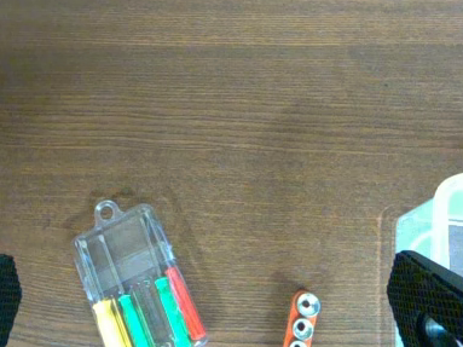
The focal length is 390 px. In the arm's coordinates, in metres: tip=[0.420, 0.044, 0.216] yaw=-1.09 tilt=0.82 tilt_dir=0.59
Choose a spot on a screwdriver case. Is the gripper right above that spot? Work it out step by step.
Screwdriver case: at (148, 319)
Spot straight below the gripper: (235, 281)
Offset right in the picture: about -0.066 m
Offset up in the picture: about -0.027 m
Picture right, in the arm's axes = (cos(yaw), sin(yaw)) = (cos(-1.09), sin(-1.09)) = (0.462, -0.887)
Picture up, in the arm's axes = (-sin(yaw), cos(yaw)) = (0.887, 0.462)
Move = offset right * picture right + offset up * picture up = -0.066 * (0.462, -0.887) + (-0.027) * (0.887, 0.462) = (-0.054, 0.046) m
Target = tip + move = (0.420, 0.044) + (-0.054, 0.046) = (0.366, 0.090) m
Length of the move = sqrt((-0.054)^2 + 0.046^2) = 0.071 m
Lined up (within 0.02 m)? 0.071 >= 0.02, so no
